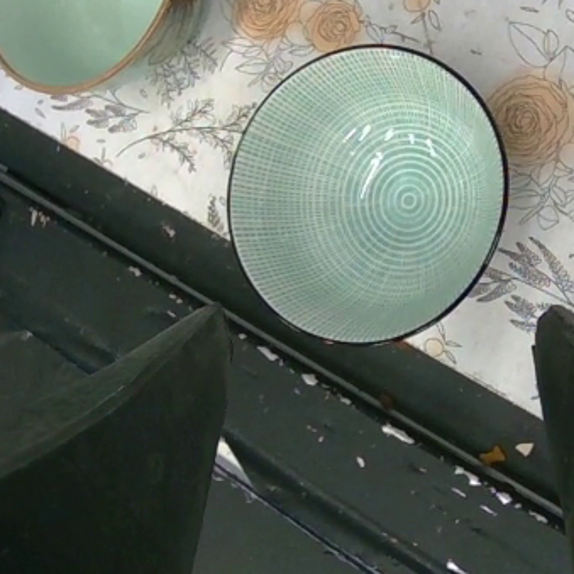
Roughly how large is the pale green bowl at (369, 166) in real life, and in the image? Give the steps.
Real size ~ 11.0 cm
Opposite edges: (367, 48), (367, 342)
Size in pixels = 342 - 48 = 294 px
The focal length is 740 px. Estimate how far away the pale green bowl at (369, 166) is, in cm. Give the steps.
Distance = focal length * real size / size in pixels = 740 * 11.0 / 294 = 27.7 cm
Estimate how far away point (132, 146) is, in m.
0.388
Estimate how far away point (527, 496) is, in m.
0.300
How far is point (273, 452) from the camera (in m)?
0.338
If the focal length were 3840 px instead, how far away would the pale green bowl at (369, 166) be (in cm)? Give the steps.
Distance = focal length * real size / size in pixels = 3840 * 11.0 / 294 = 143.7 cm
